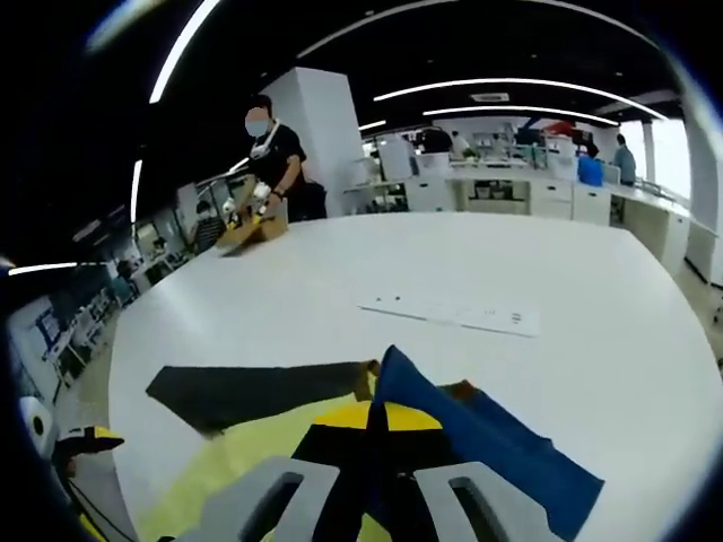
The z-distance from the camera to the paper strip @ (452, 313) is 0.361m.
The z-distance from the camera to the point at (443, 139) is 3.634m.
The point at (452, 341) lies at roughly 0.310m from the camera.
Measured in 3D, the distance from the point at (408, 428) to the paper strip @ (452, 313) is 0.301m.
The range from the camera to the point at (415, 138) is 4.023m.
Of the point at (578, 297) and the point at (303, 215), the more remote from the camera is the point at (303, 215).
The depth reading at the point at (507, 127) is 4.270m.
